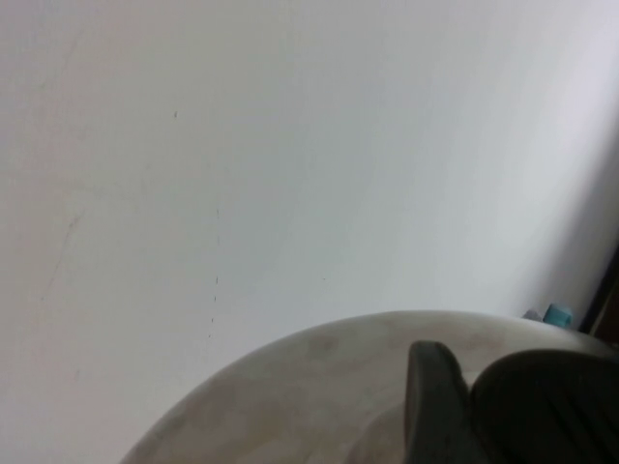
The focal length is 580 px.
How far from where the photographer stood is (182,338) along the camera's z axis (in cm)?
45.7

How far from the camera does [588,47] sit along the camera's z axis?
796 millimetres

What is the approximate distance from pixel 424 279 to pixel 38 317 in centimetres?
46.6

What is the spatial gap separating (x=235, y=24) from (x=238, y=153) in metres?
0.086

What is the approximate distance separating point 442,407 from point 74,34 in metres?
0.283

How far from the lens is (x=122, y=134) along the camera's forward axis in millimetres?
342

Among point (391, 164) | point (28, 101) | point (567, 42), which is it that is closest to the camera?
point (28, 101)

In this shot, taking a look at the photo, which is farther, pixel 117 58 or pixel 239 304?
pixel 239 304

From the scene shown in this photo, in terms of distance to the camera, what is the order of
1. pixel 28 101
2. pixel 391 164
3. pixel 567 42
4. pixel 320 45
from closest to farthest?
pixel 28 101 < pixel 320 45 < pixel 391 164 < pixel 567 42

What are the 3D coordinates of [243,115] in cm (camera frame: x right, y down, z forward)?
(-4.2, -8.5, 39.7)

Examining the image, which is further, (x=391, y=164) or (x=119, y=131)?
(x=391, y=164)

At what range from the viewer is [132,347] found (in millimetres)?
427

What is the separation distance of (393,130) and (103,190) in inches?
10.94

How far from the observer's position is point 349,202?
0.529 metres

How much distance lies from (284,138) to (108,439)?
0.265 m

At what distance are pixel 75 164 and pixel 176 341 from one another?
0.575 ft

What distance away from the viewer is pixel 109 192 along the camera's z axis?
1.166 ft

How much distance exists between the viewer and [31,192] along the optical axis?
1.065ft

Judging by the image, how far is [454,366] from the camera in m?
0.099

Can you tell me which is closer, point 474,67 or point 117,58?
point 117,58

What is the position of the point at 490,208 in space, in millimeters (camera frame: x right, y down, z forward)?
(244, -42, 772)

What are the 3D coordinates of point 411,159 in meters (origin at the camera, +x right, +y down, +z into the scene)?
(0.104, -0.080, 0.575)

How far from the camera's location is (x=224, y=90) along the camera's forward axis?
1.240ft
